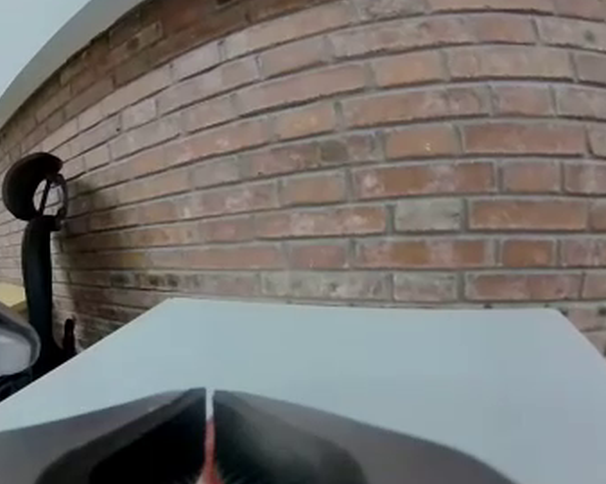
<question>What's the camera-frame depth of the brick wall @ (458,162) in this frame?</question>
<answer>~0.387 metres</answer>
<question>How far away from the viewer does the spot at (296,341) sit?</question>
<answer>~0.344 metres</answer>
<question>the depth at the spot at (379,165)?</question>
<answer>~0.412 metres</answer>
